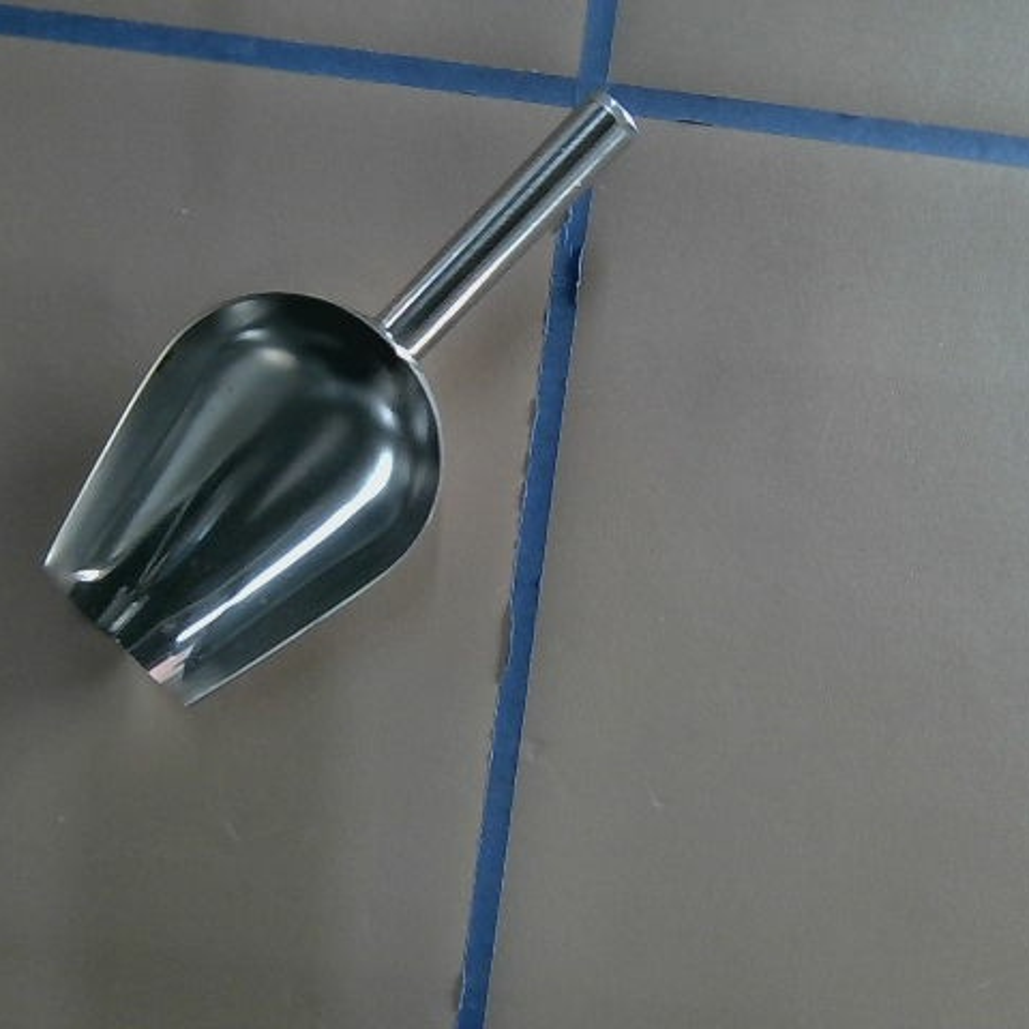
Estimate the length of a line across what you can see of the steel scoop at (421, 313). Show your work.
Real size ≈ 23.5 cm
Edges: (106, 630), (624, 111)
Apparent size = √((624 − 106)² + (630 − 111)²) = 733 px
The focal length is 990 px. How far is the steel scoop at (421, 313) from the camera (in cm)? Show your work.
Distance from the camera = focal length × real size / apparent size = 990 × 23.5 / 733 = 31.7 cm
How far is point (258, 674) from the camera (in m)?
0.35
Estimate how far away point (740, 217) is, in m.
0.34
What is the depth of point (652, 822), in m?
0.36
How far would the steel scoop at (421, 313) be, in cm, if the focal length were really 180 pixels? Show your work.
Distance from the camera = focal length × real size / apparent size = 180 × 23.5 / 733 = 5.8 cm
